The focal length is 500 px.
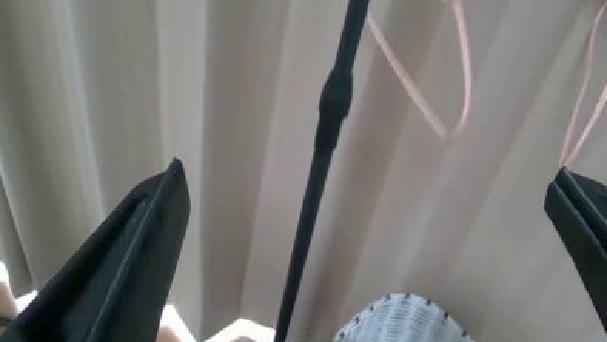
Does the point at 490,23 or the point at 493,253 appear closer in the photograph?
the point at 490,23

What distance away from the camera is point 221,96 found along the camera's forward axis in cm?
81.6

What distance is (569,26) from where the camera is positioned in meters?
0.665

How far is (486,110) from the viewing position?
0.761 meters

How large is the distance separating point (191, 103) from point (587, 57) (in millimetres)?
594

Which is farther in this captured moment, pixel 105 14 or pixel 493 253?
pixel 493 253

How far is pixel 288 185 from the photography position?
0.913 meters

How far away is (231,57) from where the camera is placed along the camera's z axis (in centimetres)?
76.9

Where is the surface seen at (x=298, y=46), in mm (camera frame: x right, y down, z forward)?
(-6, -178, 741)

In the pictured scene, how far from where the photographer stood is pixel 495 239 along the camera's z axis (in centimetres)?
93.0

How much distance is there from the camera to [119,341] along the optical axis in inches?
5.20

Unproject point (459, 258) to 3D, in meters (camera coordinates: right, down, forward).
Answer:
(0.313, 0.174, 0.973)

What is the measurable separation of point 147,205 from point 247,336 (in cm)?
106.6

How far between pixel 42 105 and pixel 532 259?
3.008 feet

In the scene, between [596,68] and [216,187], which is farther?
[216,187]

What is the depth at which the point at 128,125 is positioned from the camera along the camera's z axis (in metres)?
0.846

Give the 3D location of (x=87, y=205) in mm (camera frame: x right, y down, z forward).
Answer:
(-415, 69, 986)

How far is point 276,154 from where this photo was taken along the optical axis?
0.872m

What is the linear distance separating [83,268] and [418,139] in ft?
2.339

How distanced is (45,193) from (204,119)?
0.362 metres
